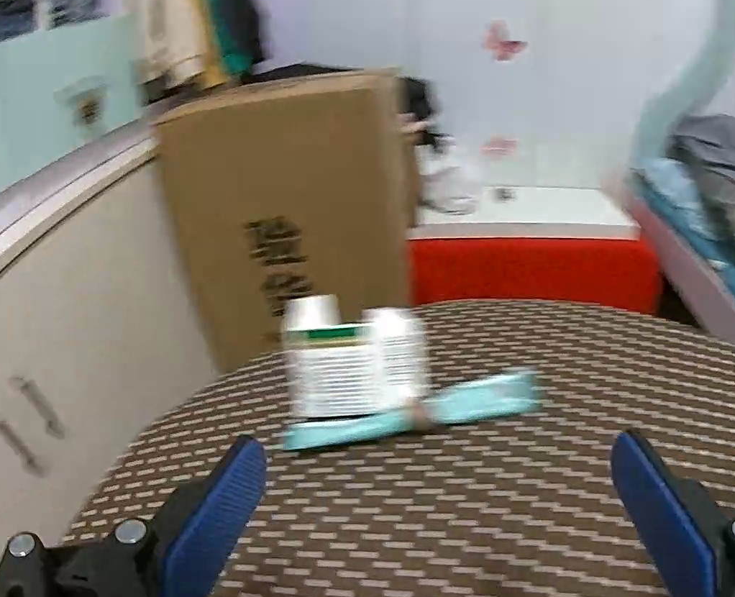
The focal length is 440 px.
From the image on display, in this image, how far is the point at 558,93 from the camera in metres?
1.217

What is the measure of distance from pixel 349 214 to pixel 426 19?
32.17 inches

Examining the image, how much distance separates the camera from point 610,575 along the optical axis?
0.511 feet

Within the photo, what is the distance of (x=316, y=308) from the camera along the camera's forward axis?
0.260m

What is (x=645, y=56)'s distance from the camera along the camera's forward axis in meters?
1.071

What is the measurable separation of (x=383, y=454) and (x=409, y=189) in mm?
990

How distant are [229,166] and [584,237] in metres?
0.964

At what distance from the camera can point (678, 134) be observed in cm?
111.9

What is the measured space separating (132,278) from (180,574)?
0.783 metres

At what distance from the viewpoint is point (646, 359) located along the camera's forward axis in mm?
269

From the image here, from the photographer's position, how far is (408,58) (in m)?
1.231

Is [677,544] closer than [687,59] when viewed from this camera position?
Yes

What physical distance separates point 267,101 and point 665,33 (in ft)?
4.213

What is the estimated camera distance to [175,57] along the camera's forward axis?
794 mm

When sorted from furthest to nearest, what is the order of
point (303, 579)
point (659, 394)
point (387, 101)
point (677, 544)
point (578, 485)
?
point (387, 101)
point (659, 394)
point (578, 485)
point (303, 579)
point (677, 544)

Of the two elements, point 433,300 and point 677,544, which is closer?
point 677,544

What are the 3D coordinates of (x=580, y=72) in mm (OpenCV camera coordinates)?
(648, -738, 1160)

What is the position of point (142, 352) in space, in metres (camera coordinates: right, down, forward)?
(-0.429, 0.096, 0.755)

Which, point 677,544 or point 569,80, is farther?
point 569,80

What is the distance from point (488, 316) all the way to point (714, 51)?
4.923 ft

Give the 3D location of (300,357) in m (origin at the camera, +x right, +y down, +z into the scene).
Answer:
(-0.038, 0.033, 0.247)

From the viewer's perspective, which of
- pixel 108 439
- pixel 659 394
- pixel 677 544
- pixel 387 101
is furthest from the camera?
pixel 387 101

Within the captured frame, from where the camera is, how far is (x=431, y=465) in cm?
23.0
